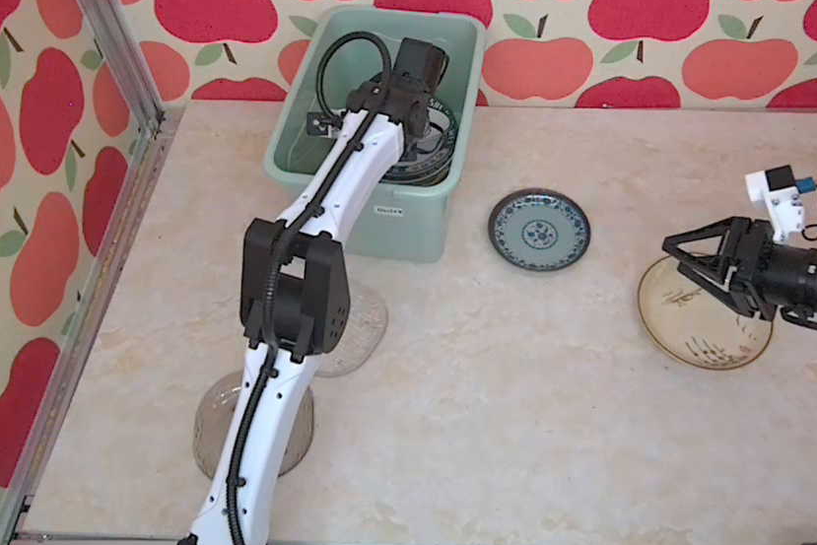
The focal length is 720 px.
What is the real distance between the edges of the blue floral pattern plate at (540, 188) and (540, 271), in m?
0.139
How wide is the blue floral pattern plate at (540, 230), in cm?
15.9
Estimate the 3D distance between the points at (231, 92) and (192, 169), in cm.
15.1
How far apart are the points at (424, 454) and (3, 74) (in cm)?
69.2
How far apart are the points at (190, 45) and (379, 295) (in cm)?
51.6
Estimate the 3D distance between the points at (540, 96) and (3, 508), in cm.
97.0
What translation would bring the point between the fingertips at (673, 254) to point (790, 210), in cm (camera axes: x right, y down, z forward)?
10.4, -4.8, -4.1
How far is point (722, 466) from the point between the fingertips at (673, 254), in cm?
30.0
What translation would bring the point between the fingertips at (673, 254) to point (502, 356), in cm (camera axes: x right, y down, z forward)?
-16.7, 15.5, 19.9
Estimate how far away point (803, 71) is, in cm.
120.7
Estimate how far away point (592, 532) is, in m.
0.817
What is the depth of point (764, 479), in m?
0.854
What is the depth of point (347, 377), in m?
0.936
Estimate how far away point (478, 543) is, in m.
0.807
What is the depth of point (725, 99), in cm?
126.0
